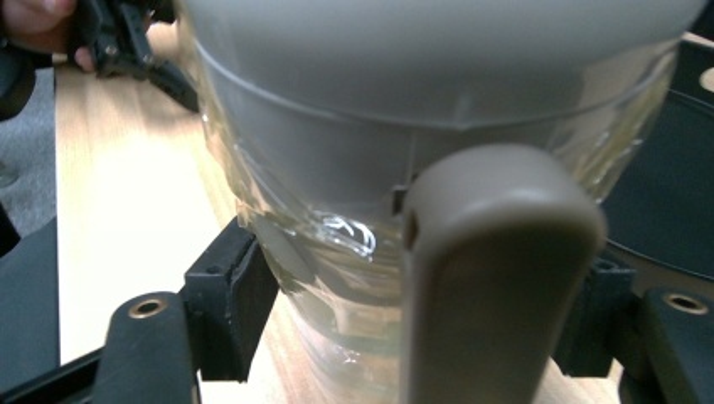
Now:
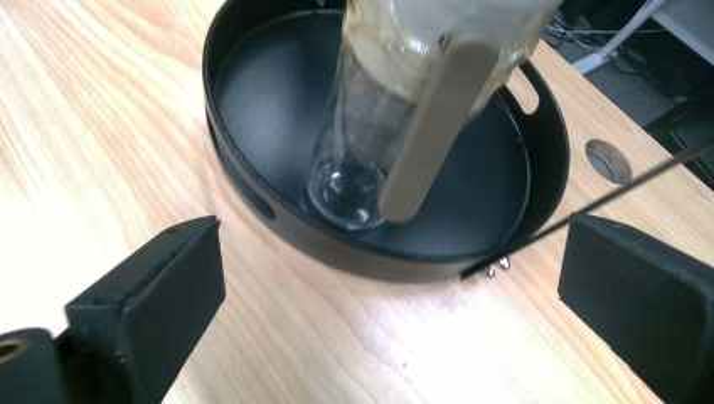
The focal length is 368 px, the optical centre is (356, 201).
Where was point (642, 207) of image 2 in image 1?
out of view
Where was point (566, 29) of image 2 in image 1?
out of view
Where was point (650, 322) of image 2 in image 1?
on the gripper
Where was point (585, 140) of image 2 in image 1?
out of view
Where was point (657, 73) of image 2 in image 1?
out of view
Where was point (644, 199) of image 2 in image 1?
out of view
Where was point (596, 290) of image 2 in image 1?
on the gripper
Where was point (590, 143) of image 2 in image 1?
out of view
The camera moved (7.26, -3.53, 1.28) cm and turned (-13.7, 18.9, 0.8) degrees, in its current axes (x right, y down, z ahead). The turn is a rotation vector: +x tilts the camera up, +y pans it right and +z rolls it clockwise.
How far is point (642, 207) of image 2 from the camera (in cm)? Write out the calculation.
In image 1: out of view, so can't triangulate
Depth ≈ 31.5 cm
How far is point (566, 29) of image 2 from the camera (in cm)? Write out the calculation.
In image 1: out of view, so can't triangulate
Depth ≈ 173.5 cm
